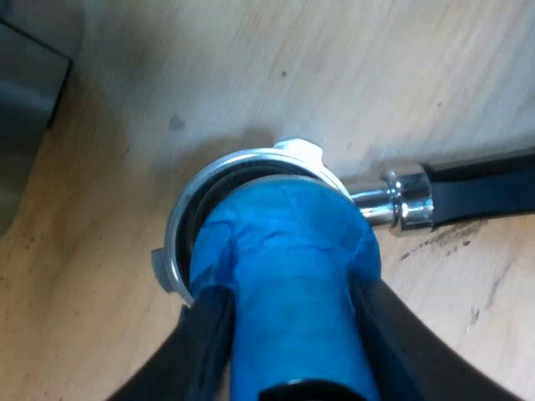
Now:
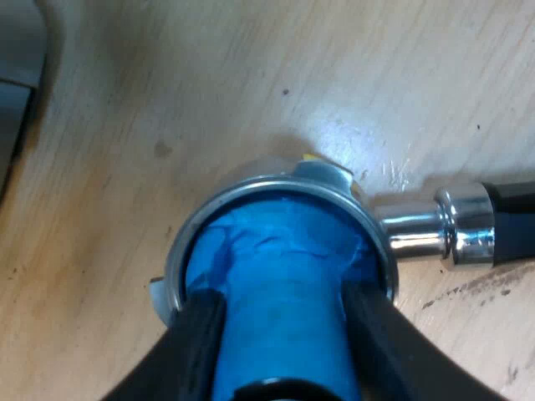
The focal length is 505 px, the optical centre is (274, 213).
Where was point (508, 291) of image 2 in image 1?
[468, 242]
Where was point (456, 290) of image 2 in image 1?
[426, 243]
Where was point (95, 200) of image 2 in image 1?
[114, 170]
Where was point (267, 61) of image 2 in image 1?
[268, 47]
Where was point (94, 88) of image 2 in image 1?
[116, 67]
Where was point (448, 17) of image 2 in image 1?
[412, 14]
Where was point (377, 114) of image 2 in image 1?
[358, 93]
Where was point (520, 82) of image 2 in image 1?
[469, 68]
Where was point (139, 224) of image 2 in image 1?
[154, 191]
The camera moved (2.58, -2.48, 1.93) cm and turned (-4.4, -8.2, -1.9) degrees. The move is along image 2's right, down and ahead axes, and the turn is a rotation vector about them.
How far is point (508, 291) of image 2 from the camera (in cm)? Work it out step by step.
Same point in image 1: (468, 242)
Lens distortion: small
With the camera's turn undone = (468, 242) rotated by (4.4, 8.2, 1.9) degrees = (555, 212)
Parallax in y = 212 - 291 = -79 px
Pixels from centre = 212 - 213 = -1 px
Depth = (focal length · move down - pixels from centre · move ahead) / parallax = (505 · (-2.48) - (-1) · 1.93) / (-79) = (-1252.4 - (-1.93)) / (-79) = -1250.47 / (-79) = 15.8 cm
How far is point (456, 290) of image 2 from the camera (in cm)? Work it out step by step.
Same point in image 1: (426, 243)
Lens distortion: small
With the camera's turn undone = (426, 243) rotated by (4.4, 8.2, 1.9) degrees = (508, 211)
Parallax in y = 211 - 290 = -79 px
Pixels from centre = 211 - 213 = -2 px
Depth = (focal length · move down - pixels from centre · move ahead) / parallax = (505 · (-2.48) - (-2) · 1.93) / (-79) = (-1252.4 - (-3.86)) / (-79) = -1248.54 / (-79) = 15.8 cm
